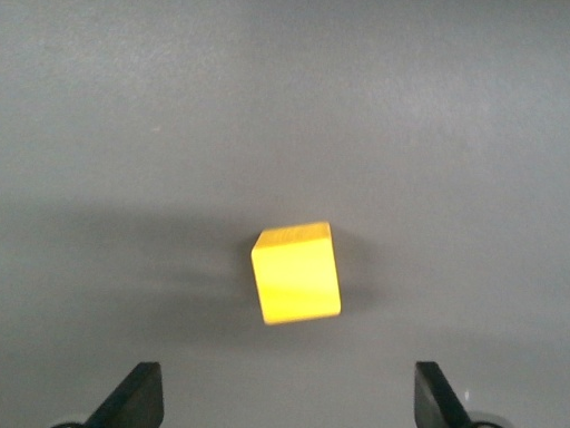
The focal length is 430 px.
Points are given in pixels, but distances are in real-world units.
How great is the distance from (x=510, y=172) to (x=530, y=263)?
0.231 feet

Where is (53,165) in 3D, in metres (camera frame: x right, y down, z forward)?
(-0.165, -0.034, 0.316)

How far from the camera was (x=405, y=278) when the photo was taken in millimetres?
314

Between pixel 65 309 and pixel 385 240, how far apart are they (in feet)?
0.82

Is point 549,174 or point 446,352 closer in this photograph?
point 549,174

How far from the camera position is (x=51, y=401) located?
0.35 m

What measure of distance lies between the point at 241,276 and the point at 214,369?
0.262ft

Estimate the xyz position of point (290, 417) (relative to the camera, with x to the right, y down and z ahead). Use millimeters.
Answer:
(4, 164, 342)

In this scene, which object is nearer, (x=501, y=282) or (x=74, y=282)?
(x=501, y=282)

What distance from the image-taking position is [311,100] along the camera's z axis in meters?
0.30

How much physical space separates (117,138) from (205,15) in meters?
0.10

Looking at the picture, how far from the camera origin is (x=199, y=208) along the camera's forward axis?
1.031ft

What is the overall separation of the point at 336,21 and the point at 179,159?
14.2cm

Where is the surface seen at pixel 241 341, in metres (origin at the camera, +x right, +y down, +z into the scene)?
(-0.034, 0.099, 0.332)

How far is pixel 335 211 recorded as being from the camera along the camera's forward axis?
30.8 centimetres

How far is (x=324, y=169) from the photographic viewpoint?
304mm

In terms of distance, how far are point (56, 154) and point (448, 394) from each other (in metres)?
0.30

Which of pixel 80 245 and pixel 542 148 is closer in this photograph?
pixel 542 148

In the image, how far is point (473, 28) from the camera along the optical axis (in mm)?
281

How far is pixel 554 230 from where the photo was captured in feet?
0.99

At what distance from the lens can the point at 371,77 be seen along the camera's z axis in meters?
0.29
